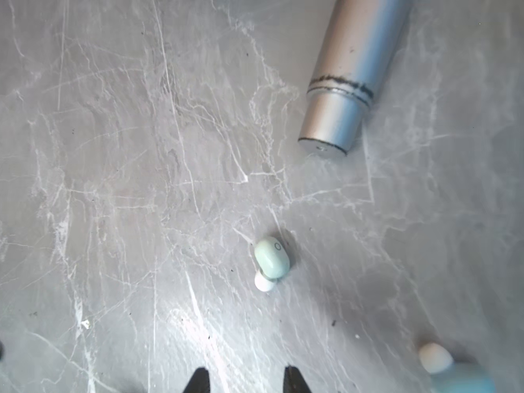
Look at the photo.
Quick check: is the pale blue earbud at (x=461, y=382) on the right side of the gripper? Format: JSON
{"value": true}

hey, in this photo is the pale blue earbud at (x=461, y=382) on the left or right side of the mint earbud at (x=271, y=260)? Format: JSON
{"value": "right"}

The silver microphone stays put; if you carried the pale blue earbud at (x=461, y=382) there, would you move it right or left across the image? Format: JSON
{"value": "left"}

On screen, must the silver microphone move down or up to reach the mint earbud at (x=271, y=260)? Format: JSON
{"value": "down"}

Moving the pale blue earbud at (x=461, y=382) toward the silver microphone: up or down, as seen in the picture? Format: JSON
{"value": "up"}

